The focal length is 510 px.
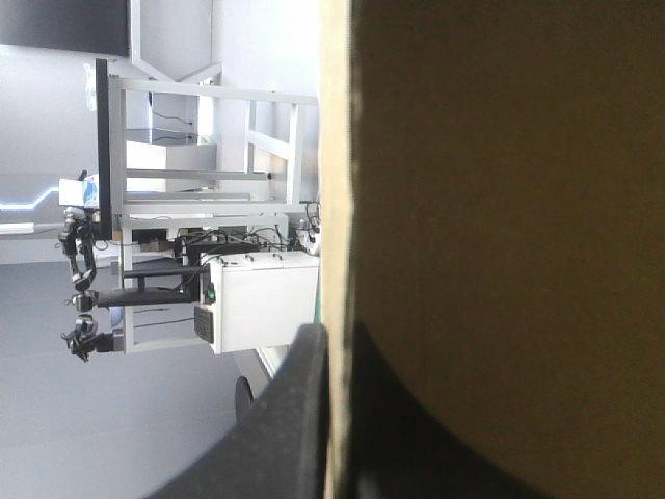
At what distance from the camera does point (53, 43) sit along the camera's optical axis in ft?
12.527

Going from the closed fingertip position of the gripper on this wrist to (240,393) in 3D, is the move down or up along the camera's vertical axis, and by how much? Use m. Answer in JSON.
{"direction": "down", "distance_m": 0.836}

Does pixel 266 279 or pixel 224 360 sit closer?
pixel 266 279

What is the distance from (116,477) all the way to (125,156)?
1.644 m

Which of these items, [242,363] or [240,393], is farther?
[242,363]

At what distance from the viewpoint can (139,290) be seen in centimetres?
242.9

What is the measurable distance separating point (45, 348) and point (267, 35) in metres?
2.503

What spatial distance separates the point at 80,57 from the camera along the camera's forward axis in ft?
13.007

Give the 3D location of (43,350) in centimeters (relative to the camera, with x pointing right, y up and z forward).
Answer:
(-186.9, -83.2, 340.0)

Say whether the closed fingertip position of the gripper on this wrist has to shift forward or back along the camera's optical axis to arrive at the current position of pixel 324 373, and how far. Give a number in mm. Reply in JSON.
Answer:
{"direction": "back", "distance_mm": 24}

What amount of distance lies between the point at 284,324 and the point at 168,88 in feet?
3.937

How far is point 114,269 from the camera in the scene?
8.676 ft

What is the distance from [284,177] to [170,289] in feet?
3.225

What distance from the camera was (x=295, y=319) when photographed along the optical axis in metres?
2.504

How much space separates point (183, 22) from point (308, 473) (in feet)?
15.101

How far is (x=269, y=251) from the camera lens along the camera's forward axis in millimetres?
2865

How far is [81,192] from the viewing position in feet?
7.720

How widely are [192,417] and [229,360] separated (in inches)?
25.07

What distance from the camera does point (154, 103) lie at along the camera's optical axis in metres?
5.013

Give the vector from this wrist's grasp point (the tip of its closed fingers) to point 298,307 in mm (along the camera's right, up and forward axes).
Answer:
(-148, -375, 2383)

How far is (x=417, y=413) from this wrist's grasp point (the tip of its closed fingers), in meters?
0.043

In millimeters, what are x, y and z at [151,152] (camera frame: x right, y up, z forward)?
(-1539, 622, 4474)

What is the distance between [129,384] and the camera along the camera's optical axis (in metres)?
3.277

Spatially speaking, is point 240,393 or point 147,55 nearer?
point 240,393

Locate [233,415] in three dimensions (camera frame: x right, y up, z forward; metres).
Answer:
(-0.599, -1.203, 3.244)
